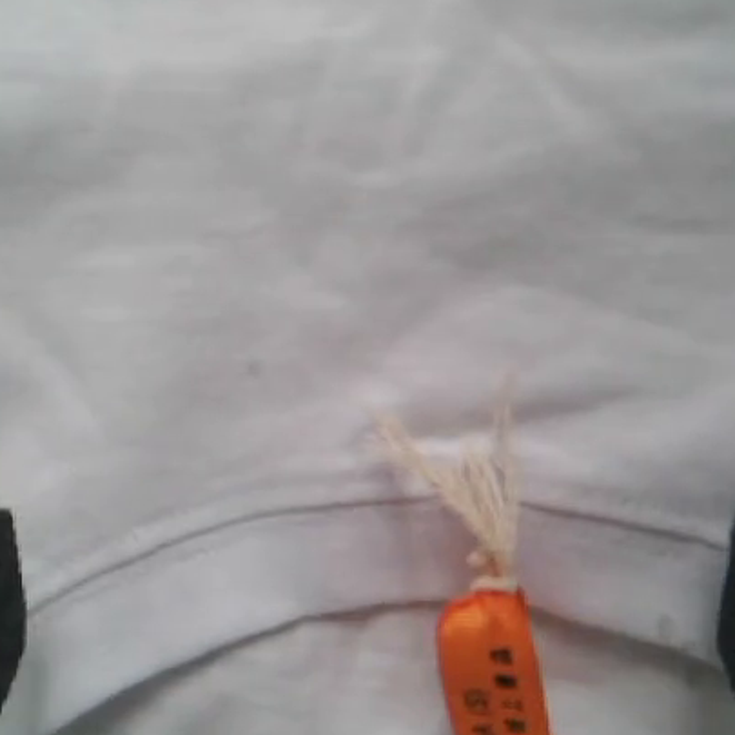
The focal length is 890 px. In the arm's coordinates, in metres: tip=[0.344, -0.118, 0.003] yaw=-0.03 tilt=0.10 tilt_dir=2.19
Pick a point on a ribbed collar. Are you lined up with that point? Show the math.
Ribbed collar: at (244, 570)
Where the gripper would land: (387, 505)
Offset right in the picture ≈ -0.024 m
Offset up in the picture ≈ -0.013 m
Picture right, in the arm's axes = (cos(yaw), sin(yaw)) = (cos(-0.03), sin(-0.03)) = (1.000, -0.030)
Picture up, in the arm's axes = (-sin(yaw), cos(yaw)) = (0.030, 1.000)
Move = offset right * picture right + offset up * picture up = -0.024 * (1.000, -0.030) + (-0.013) * (0.030, 1.000) = (-0.024, -0.012) m
New position = tip + move = (0.344, -0.118) + (-0.024, -0.012) = (0.320, -0.130) m
Distance to move = sqrt((-0.024)^2 + (-0.012)^2) = 0.027 m
Lined up (within 0.02 m)? 0.027 >= 0.02, so no
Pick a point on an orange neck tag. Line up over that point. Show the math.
Orange neck tag: at (496, 705)
Where the gripper would land: (387, 505)
Offset right in the picture ≈ 0.016 m
Offset up in the picture ≈ -0.018 m
Picture right, in the arm's axes = (cos(yaw), sin(yaw)) = (cos(-0.03), sin(-0.03)) = (1.000, -0.030)
Picture up, in the arm's axes = (-sin(yaw), cos(yaw)) = (0.030, 1.000)
Move = offset right * picture right + offset up * picture up = 0.016 * (1.000, -0.030) + (-0.018) * (0.030, 1.000) = (0.015, -0.018) m
New position = tip + move = (0.344, -0.118) + (0.015, -0.018) = (0.359, -0.136) m
Distance to move = sqrt(0.015^2 + (-0.018)^2) = 0.023 m
Already lined up (within 0.02 m)? 0.023 >= 0.02, so no
